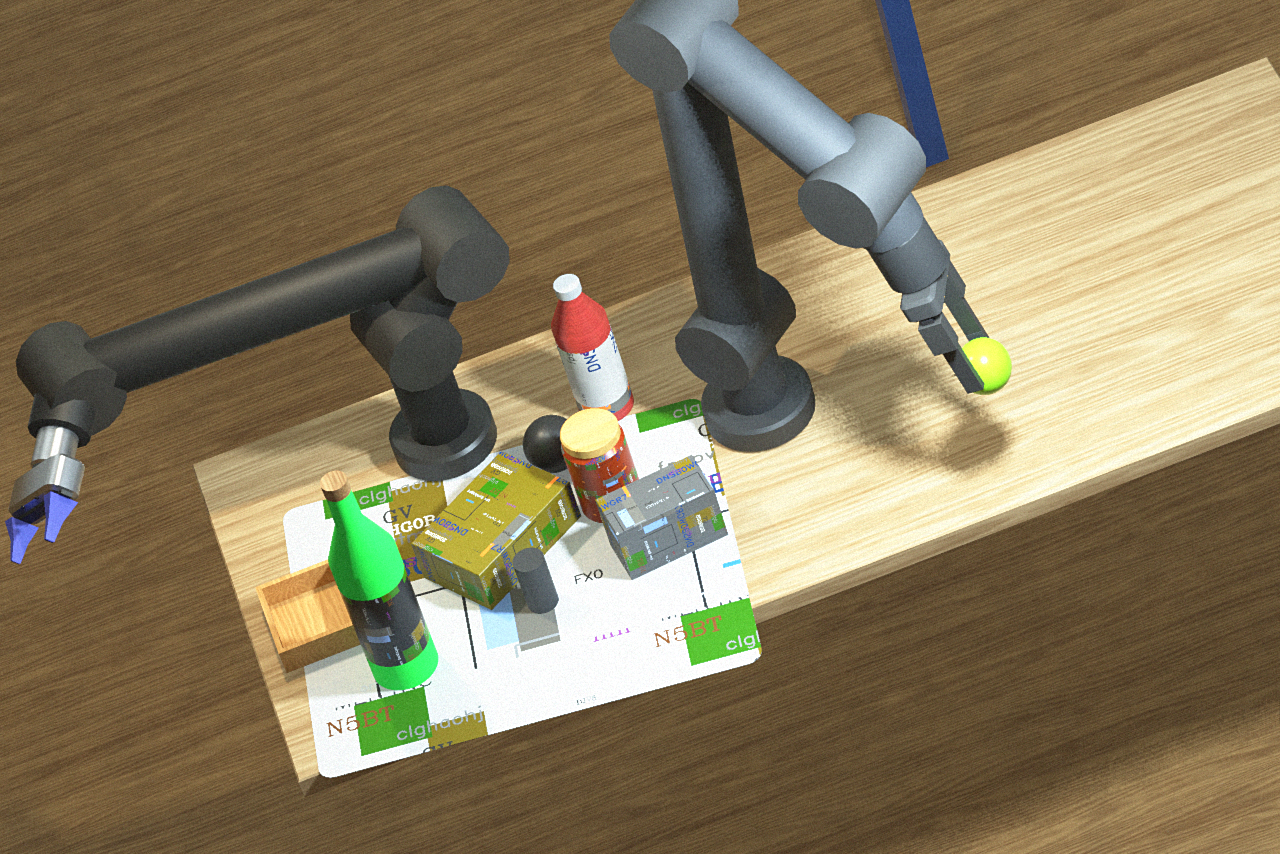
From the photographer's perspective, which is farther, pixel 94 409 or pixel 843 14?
pixel 843 14

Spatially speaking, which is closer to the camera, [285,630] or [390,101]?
[285,630]

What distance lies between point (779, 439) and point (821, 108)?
542 millimetres

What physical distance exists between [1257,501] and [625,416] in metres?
1.045

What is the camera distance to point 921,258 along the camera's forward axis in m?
5.265

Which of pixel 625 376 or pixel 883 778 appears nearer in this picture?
pixel 625 376

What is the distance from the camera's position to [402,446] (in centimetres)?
573.2

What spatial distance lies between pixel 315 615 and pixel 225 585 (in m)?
1.103

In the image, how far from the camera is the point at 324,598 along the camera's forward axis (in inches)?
221.88

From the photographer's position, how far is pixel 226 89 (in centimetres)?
743.6

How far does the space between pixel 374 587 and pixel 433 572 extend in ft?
0.689

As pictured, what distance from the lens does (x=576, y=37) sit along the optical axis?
7336mm

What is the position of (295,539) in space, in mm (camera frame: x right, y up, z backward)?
(-395, -129, -5717)

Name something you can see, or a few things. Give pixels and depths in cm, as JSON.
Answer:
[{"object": "tray", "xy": [307, 616], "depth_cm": 562.2}, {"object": "bottle", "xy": [377, 592], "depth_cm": 540.3}]

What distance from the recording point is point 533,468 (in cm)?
562.4

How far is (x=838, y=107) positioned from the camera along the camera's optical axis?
7.097 meters

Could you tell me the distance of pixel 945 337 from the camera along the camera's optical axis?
530.3 centimetres

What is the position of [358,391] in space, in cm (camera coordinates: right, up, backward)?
(-39.1, 4.9, -691.3)
